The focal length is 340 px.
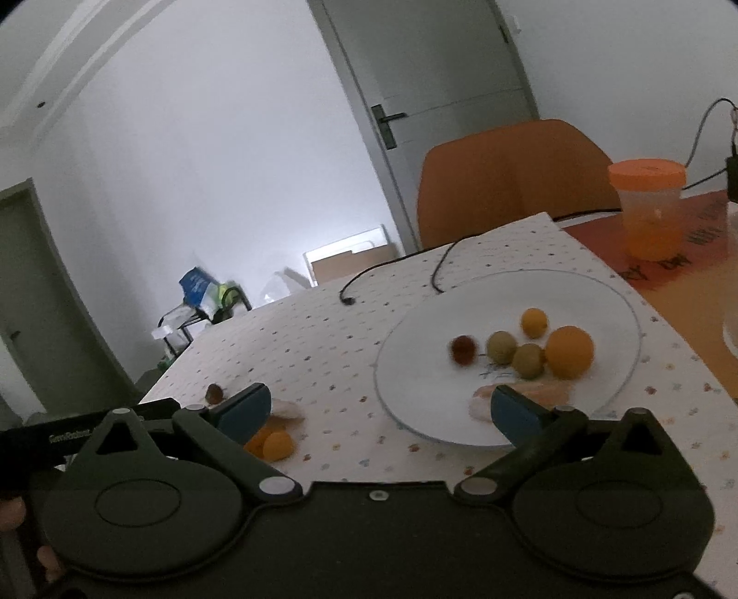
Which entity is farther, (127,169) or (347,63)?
(127,169)

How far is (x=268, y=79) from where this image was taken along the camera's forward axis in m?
1.412

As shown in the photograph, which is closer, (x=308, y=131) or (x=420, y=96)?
(x=420, y=96)

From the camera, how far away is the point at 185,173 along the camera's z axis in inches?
65.42

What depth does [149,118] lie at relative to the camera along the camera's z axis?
1.503 m

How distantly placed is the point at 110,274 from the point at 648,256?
9.433 feet

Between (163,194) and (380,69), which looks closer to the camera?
(380,69)

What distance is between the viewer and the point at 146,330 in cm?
218.0

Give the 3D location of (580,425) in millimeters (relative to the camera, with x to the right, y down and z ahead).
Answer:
(52, 31, 75)

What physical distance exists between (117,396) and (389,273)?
8.679 ft

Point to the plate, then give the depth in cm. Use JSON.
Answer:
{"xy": [613, 303], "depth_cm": 22.2}

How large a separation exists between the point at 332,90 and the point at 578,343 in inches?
65.49

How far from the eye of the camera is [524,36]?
3.496 ft

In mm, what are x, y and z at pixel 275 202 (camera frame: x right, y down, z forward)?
(-547, -544, 1710)

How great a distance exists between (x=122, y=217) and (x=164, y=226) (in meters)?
0.405

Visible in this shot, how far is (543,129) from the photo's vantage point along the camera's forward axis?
2.060ft

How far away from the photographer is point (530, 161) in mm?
654

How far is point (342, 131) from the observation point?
1.522 m
